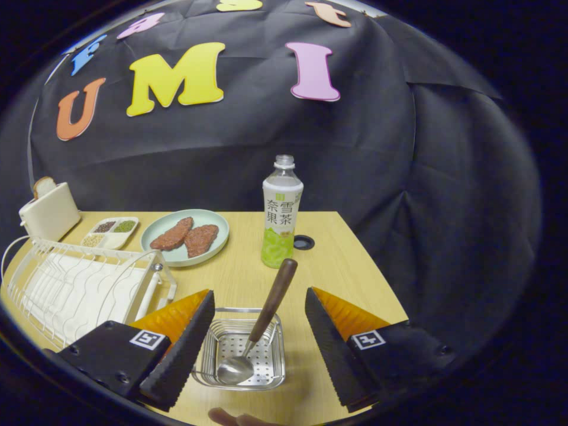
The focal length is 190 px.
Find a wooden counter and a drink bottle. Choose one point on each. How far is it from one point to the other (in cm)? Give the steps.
Wooden counter: at (345, 266), depth ≈ 32.2 cm
Drink bottle: at (281, 213), depth ≈ 26.1 cm
Gap in the image plane ≈ 17.0 cm
Depth gap = 32.2 - 26.1 = 6.1 cm
Straight-line distance = sqrt(gap in the image plane^2 + depth gap^2) = sqrt(17.0^2 + 6.1^2) = 18.1 cm
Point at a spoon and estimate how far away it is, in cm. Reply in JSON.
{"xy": [257, 331], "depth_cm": 12.7}
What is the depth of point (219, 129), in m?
0.497
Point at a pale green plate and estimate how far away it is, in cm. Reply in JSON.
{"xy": [218, 228], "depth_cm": 42.1}
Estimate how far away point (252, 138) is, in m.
0.518
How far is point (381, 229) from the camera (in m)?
0.691
